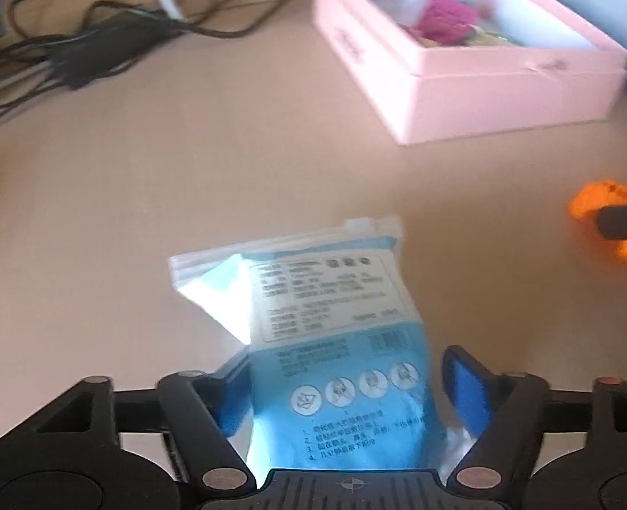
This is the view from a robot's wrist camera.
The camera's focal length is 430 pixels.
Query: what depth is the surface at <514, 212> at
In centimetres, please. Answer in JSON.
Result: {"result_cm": 22.5}
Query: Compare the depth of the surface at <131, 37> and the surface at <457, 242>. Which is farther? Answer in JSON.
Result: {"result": "surface at <131, 37>"}
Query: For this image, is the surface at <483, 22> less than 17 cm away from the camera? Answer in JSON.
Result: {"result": false}
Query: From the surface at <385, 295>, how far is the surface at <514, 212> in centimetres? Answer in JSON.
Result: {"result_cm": 13.1}
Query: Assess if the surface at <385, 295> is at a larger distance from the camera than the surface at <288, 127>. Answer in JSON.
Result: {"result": false}
